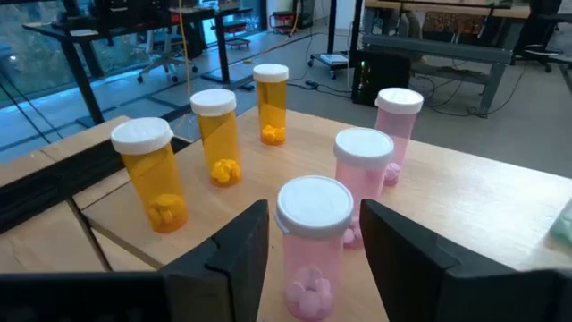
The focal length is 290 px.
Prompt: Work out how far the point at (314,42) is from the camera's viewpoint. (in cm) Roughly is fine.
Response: 441

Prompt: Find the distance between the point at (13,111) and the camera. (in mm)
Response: 2561

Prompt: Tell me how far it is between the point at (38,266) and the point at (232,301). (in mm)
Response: 376

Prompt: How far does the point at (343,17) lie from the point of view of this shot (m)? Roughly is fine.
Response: 3.74

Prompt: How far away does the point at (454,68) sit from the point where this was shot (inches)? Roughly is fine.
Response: 105

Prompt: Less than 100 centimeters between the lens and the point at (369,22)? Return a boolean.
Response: false

